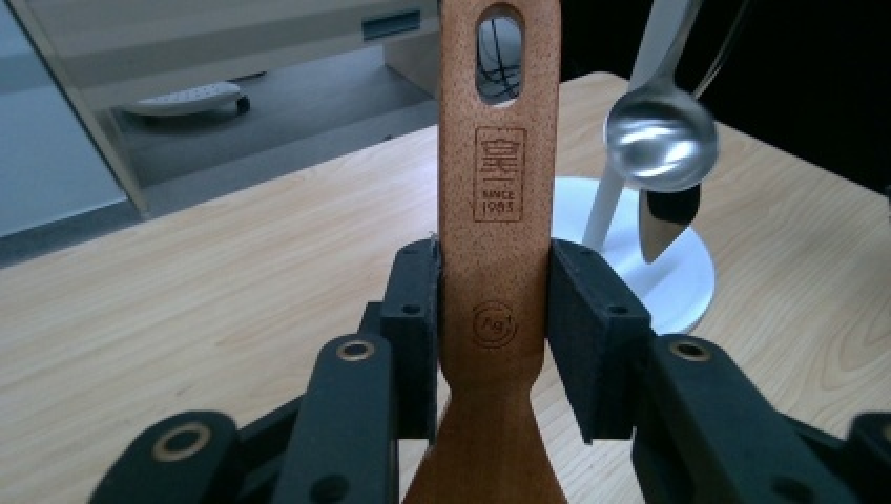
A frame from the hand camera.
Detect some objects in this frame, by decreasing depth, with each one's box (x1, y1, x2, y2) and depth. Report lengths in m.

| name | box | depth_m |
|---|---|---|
| white utensil stand | [553, 176, 717, 336] | 0.378 |
| metal ladle | [605, 13, 719, 193] | 0.257 |

